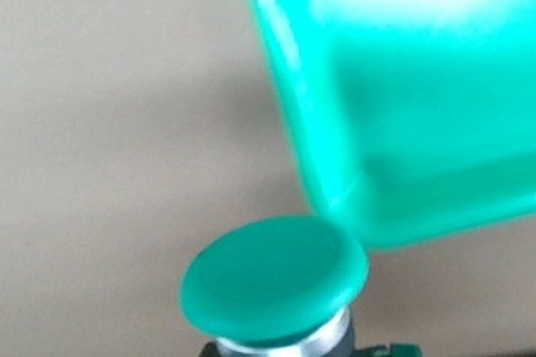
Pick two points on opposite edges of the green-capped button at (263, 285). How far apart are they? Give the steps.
Actual size ≈ 3.8 cm
Edge pixels: (191, 322), (355, 239)
Size in the image = sqrt((355 - 191)^2 + (322 - 239)^2) = 184 px
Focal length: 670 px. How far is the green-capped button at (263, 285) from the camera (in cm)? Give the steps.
Depth = focal length * actual size / size in the image = 670 * 3.8 / 184 = 13.8 cm
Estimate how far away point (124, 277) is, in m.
0.32
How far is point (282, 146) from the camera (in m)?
0.30
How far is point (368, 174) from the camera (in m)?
0.30
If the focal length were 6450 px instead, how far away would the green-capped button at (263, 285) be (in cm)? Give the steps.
Depth = focal length * actual size / size in the image = 6450 * 3.8 / 184 = 133.2 cm
